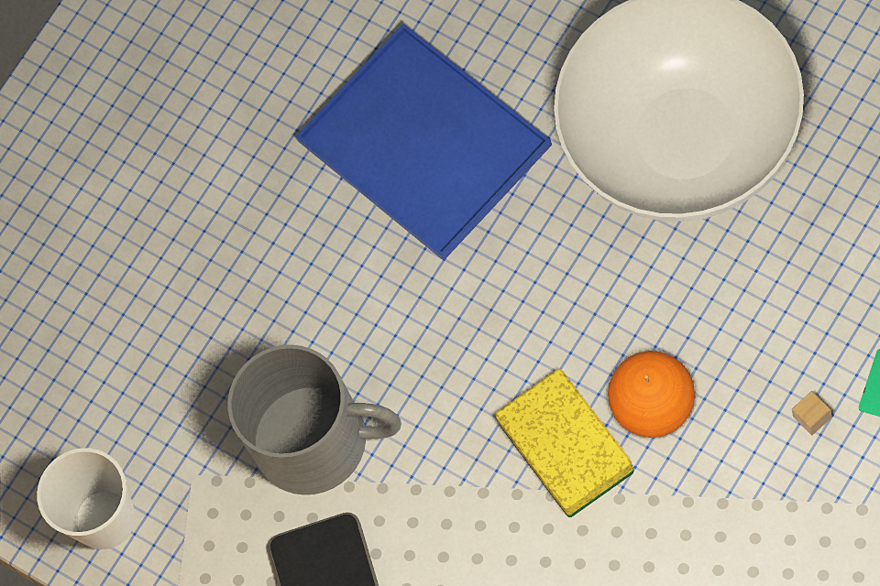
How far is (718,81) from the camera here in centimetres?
277.7

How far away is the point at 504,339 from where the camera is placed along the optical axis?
107.62 inches

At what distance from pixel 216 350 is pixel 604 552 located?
36.2 cm

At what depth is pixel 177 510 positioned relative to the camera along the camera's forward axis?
2724 millimetres

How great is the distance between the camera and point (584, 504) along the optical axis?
104.97 inches

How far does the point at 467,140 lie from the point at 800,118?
28.3 cm

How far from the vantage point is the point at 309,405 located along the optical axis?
273.4 centimetres

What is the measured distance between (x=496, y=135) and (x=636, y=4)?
0.159 metres

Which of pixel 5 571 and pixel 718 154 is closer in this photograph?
pixel 718 154

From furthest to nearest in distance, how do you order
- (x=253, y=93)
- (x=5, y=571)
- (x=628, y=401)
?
(x=5, y=571)
(x=253, y=93)
(x=628, y=401)

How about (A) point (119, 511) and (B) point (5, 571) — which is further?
(B) point (5, 571)

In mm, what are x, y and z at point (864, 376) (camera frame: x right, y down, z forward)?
(333, 66, 2678)

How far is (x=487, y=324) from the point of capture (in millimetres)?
2740

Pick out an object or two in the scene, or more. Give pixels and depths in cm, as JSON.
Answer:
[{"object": "bowl", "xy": [678, 106], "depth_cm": 277.7}, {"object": "tray", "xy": [423, 141], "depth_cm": 280.1}]

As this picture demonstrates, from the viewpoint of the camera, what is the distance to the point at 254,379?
2679 millimetres

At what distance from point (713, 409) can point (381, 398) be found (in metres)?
0.265

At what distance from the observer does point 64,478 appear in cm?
269.4

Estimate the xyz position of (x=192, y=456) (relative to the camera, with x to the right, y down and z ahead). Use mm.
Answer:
(-198, 131, 2738)
